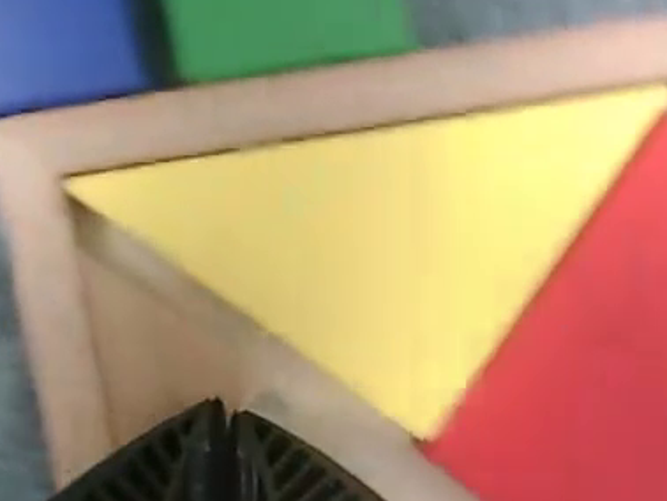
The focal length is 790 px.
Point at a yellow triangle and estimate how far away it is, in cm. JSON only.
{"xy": [392, 249], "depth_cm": 13.1}
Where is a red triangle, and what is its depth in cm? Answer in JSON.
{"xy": [588, 431], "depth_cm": 13.6}
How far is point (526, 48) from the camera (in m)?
0.13
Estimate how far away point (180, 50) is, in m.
0.13
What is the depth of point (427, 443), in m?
0.13
